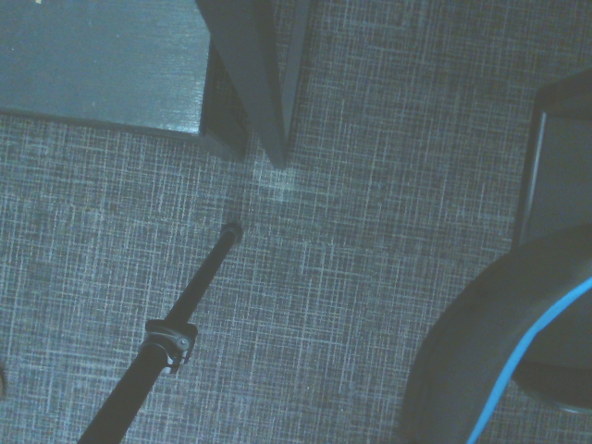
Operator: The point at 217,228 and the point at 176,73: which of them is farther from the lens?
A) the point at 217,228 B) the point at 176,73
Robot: A)
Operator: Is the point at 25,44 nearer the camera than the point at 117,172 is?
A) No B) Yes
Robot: B)
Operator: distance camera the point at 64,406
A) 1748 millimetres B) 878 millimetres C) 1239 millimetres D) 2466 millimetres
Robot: B)
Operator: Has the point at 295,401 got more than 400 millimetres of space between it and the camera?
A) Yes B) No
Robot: A)
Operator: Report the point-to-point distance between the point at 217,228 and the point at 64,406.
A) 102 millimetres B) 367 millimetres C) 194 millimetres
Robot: B)
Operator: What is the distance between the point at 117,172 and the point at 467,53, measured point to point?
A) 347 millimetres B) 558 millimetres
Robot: B)
